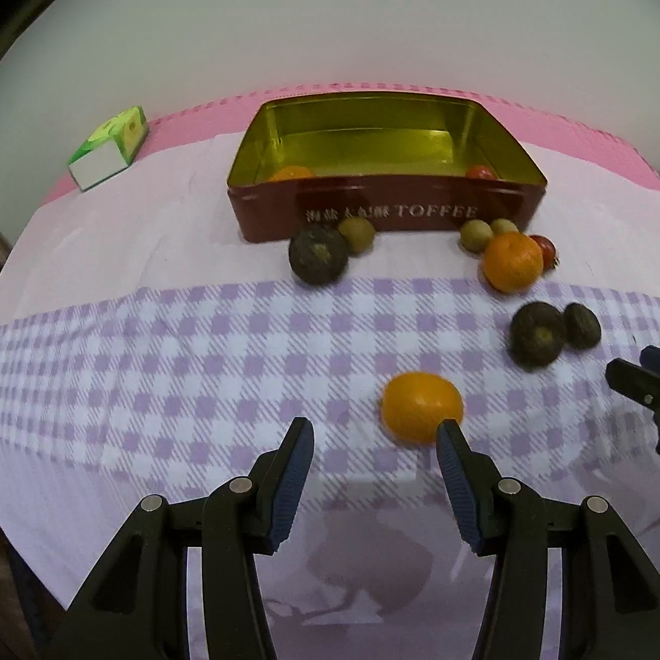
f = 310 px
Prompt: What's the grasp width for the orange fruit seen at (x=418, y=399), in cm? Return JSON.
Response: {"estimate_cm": 4}

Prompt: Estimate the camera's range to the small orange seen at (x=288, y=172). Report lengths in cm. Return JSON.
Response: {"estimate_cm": 20}

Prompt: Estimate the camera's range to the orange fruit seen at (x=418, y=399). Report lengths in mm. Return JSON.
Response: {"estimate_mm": 138}

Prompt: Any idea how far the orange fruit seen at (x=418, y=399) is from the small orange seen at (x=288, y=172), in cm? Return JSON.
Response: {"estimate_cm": 18}

